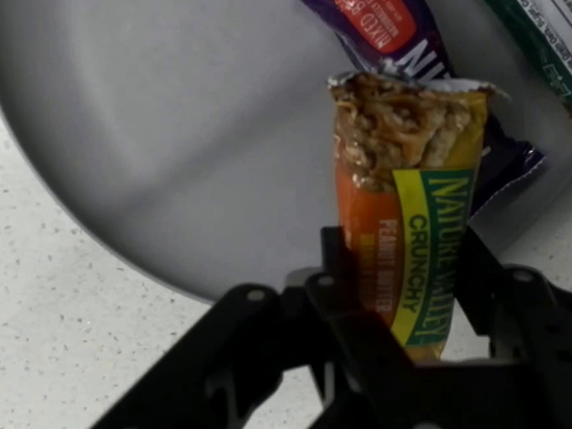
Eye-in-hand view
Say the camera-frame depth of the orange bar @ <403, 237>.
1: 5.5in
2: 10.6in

1: 5.5in

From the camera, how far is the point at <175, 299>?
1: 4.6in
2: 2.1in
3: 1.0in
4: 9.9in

4: 9.9in

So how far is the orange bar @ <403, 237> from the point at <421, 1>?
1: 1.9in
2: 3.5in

2: 3.5in

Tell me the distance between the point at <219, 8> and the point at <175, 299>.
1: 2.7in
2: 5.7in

2: 5.7in

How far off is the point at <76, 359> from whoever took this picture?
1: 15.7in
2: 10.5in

2: 10.5in

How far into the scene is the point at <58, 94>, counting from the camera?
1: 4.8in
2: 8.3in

2: 8.3in

